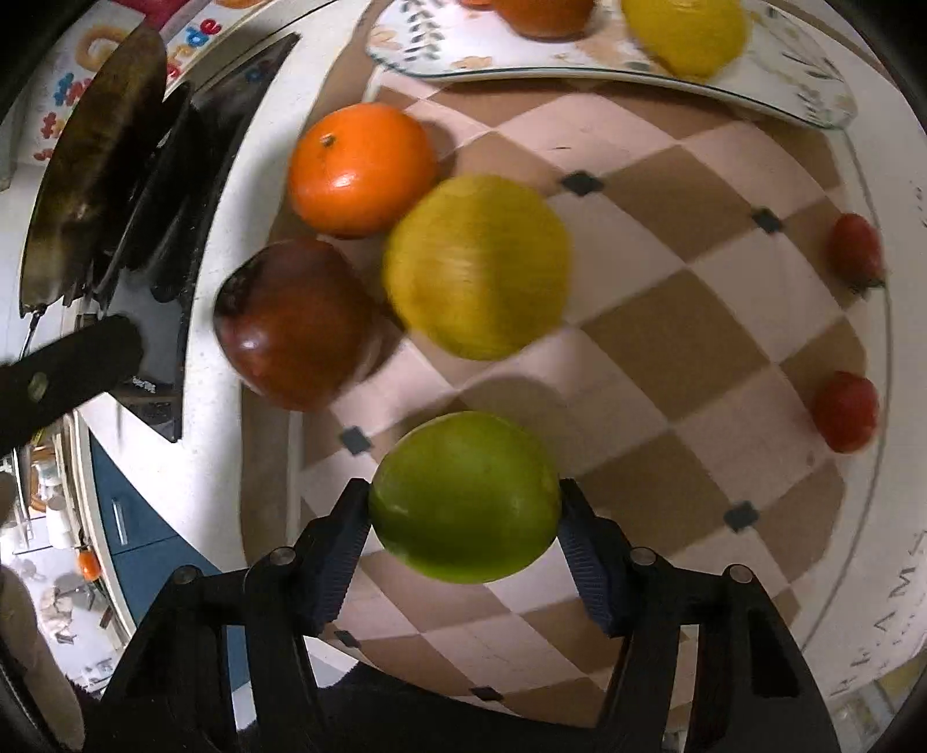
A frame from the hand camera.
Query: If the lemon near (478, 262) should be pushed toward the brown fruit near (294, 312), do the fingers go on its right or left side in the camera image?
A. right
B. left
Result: A
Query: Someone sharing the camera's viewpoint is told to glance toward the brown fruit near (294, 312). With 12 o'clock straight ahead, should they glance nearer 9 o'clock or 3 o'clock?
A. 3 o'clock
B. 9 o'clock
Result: B
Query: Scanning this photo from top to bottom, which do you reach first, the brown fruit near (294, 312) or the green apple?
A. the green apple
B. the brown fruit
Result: B
